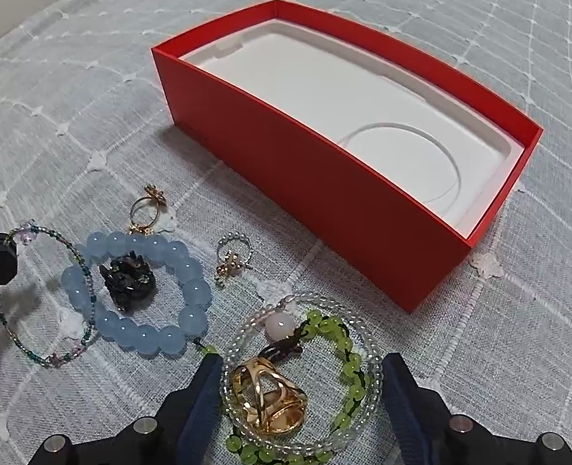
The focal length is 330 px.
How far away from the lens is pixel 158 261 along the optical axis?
139 mm

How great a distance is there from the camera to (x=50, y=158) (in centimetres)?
18.6

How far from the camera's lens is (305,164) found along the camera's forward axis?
11.7cm

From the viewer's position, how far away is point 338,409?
10.6 centimetres

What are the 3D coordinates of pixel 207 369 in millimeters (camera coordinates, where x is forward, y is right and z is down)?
(101, -27, 45)

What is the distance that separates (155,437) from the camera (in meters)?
0.066

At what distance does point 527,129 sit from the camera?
0.380 feet

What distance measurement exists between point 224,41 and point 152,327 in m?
0.163

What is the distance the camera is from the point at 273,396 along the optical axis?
10.4cm

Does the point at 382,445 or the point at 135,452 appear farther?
the point at 382,445

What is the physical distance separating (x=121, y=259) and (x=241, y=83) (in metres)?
0.103

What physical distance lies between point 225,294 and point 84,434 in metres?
0.088

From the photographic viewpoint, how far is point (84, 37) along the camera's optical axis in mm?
319

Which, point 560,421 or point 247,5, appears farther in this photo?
point 247,5

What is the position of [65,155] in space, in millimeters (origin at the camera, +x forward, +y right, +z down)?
(185, -151, -58)

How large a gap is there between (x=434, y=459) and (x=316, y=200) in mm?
99

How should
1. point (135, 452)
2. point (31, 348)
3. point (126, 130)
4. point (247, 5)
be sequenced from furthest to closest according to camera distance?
point (247, 5), point (126, 130), point (31, 348), point (135, 452)
